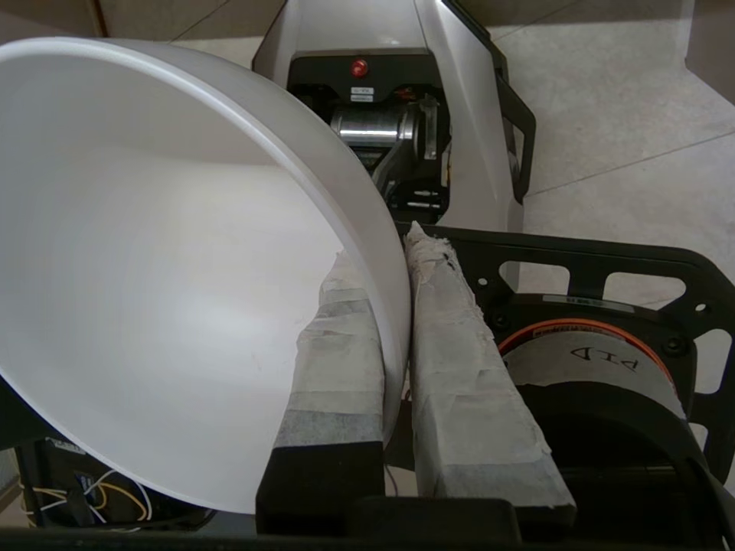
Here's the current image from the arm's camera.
The distance from the camera to the surface at x=681, y=214 is 40.7 in.
Between the surface at x=654, y=123 and the surface at x=479, y=35, the one more in the foreground is the surface at x=479, y=35.
From where the picture was taken, the surface at x=399, y=66 is about 32.9 in away.
Of the surface at x=584, y=158 and the surface at x=719, y=60, the shallower in depth is the surface at x=719, y=60.
Looking through the camera, the surface at x=243, y=51 is about 45.2 in away.
In the real scene, the surface at x=399, y=66 and the surface at x=719, y=60 are separated by 18.2 in, point to point.
